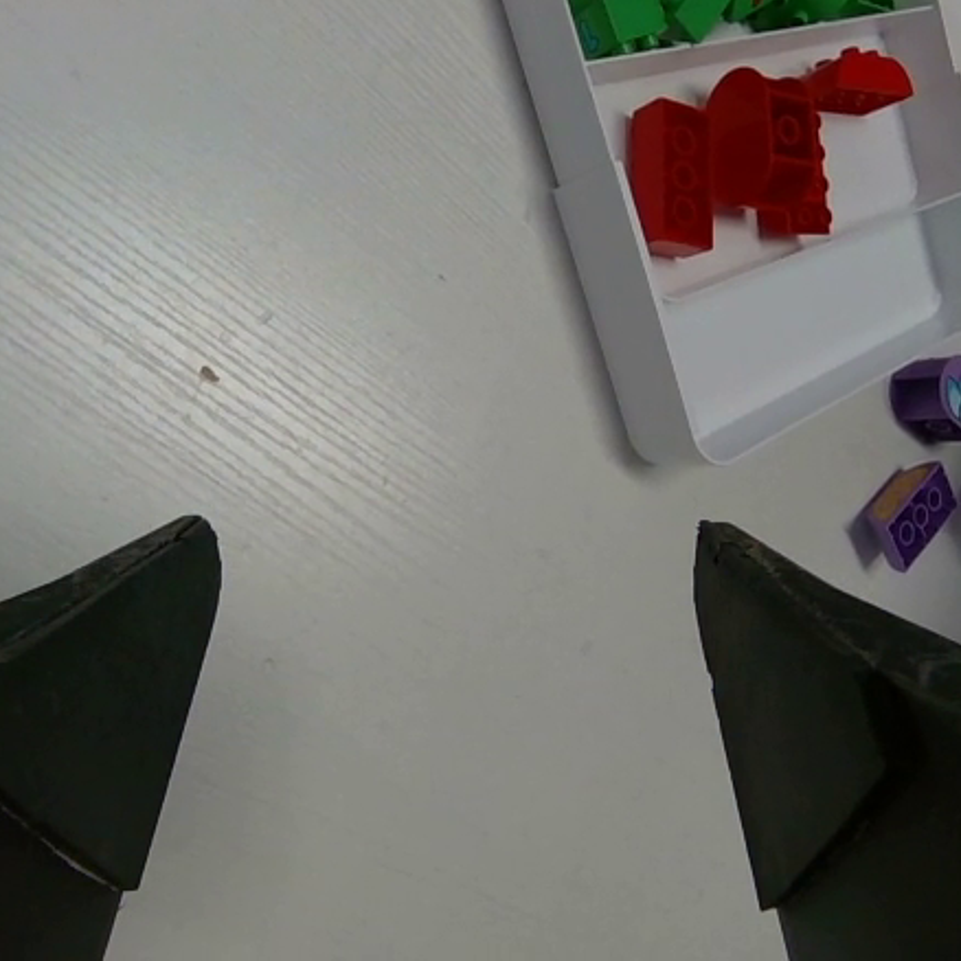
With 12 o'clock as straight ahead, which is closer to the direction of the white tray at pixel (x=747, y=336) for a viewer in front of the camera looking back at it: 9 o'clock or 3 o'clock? 9 o'clock.
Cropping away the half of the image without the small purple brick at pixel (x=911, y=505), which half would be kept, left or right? Right.
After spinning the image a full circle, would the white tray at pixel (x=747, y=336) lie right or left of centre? Right.
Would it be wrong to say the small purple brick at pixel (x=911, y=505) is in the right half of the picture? No.
